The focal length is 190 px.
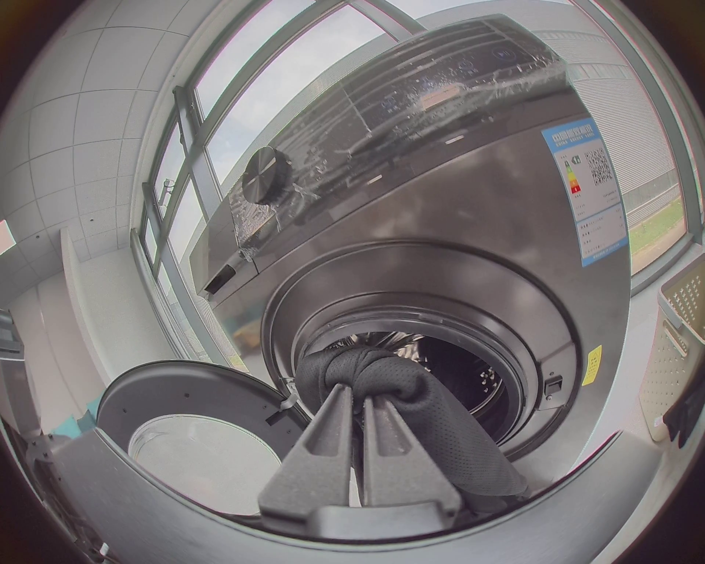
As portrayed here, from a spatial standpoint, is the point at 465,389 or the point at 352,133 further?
the point at 465,389

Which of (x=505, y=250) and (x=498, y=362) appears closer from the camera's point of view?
(x=505, y=250)

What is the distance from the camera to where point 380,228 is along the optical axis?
14.9 centimetres

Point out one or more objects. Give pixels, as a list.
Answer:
- bunched cloth [433,433]

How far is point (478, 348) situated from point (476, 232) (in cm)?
10.7

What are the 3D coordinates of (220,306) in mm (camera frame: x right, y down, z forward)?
(-236, 45, 297)

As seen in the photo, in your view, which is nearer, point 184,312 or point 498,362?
point 498,362

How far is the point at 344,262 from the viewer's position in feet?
0.581

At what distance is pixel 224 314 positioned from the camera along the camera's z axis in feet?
0.982

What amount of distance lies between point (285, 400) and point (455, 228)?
363mm

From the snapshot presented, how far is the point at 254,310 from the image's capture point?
0.836ft

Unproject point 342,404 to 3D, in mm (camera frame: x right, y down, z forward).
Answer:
(-4, 48, 66)

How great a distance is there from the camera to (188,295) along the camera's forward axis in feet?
6.192

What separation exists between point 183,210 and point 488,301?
236.9cm

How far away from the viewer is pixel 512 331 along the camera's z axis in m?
0.142

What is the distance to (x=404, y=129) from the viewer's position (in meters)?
0.110

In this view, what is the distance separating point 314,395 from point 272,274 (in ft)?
0.508

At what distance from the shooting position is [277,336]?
0.869 feet
